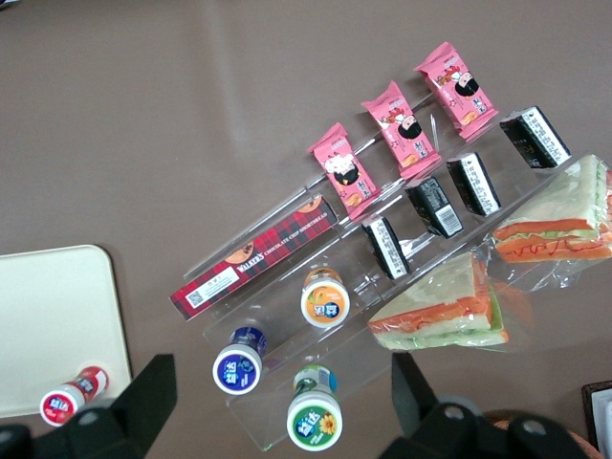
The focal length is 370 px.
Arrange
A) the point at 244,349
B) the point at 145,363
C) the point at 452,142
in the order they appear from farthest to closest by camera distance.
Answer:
the point at 145,363 → the point at 452,142 → the point at 244,349

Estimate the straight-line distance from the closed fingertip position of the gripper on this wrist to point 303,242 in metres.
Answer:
0.317

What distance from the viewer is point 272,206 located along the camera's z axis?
575 millimetres

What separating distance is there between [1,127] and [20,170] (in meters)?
0.072

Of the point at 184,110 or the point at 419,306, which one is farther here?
the point at 184,110

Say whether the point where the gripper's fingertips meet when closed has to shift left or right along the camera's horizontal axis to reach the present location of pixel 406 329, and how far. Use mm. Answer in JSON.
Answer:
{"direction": "right", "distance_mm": 112}

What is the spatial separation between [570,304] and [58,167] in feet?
2.751

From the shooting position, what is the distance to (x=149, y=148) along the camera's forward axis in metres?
0.573

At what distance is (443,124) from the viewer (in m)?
0.553

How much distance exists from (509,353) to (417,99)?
425mm

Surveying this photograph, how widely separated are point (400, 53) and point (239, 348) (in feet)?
1.558

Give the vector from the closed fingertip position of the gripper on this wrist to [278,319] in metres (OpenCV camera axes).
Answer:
(-0.036, 0.077, 0.380)

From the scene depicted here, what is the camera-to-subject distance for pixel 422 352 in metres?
0.591

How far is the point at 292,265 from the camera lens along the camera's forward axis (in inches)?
21.76

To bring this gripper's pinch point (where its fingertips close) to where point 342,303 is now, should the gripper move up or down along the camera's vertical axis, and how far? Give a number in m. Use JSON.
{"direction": "down", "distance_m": 0.029}

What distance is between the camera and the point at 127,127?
572mm

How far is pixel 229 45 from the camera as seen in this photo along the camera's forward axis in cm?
55.7

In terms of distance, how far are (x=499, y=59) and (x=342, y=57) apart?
235 millimetres

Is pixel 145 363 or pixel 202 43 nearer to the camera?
pixel 202 43

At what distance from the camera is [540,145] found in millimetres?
419

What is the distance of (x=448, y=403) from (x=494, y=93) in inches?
22.56

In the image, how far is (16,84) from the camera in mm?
571

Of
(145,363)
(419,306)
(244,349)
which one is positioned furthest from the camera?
(145,363)

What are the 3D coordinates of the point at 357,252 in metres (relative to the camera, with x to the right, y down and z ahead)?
(0.070, 0.034, 0.554)

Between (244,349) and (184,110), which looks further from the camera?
(184,110)

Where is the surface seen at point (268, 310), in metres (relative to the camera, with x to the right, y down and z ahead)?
(-0.061, 0.117, 0.537)

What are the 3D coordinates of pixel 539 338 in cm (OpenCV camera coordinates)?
(36.6, 17.2, 58.2)
